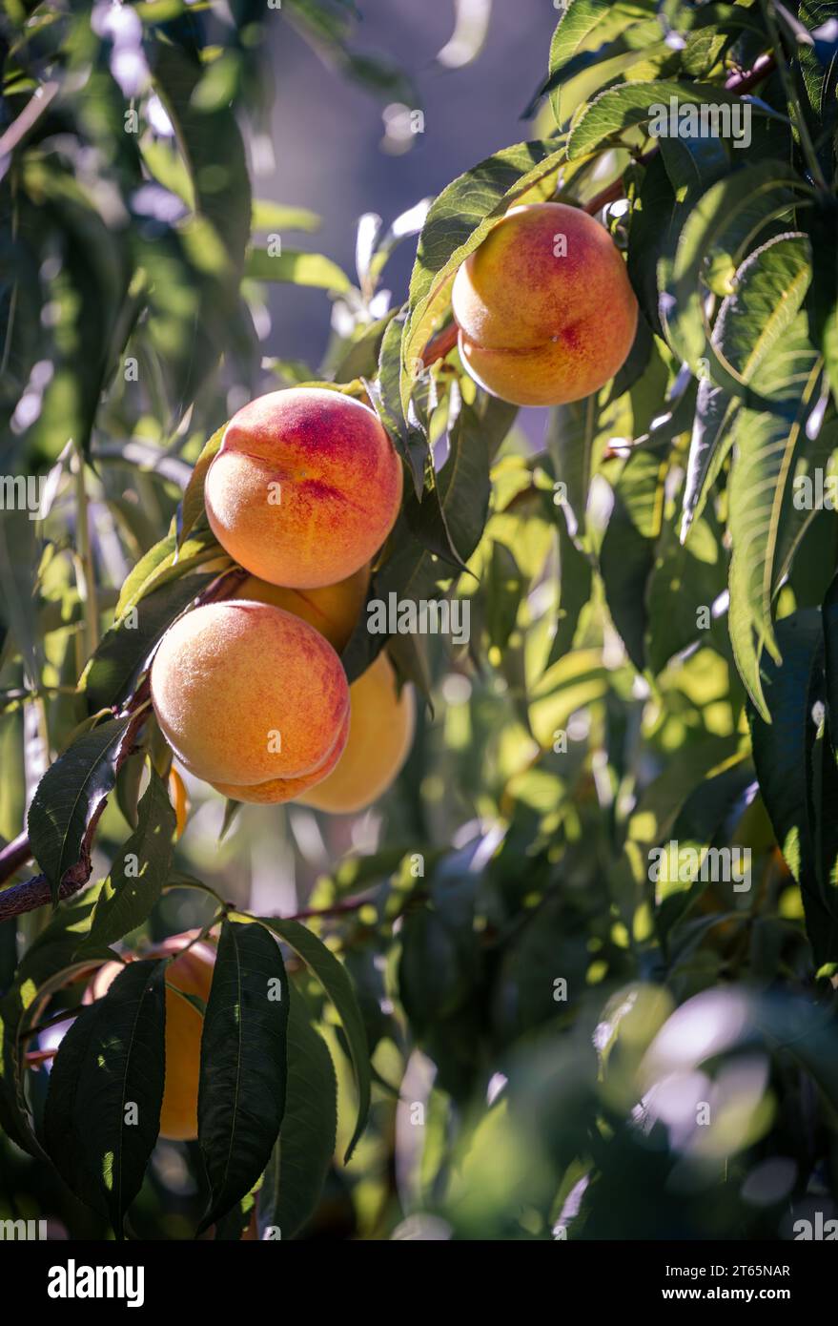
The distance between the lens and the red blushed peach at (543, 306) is 25.3 inches.
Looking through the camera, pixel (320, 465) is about 25.1 inches away.
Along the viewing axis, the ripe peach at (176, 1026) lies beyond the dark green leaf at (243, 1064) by 3.9 inches.
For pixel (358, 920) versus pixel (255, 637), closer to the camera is pixel (255, 637).
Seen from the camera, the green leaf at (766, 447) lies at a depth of 23.0 inches.
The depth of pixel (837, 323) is 21.3 inches.
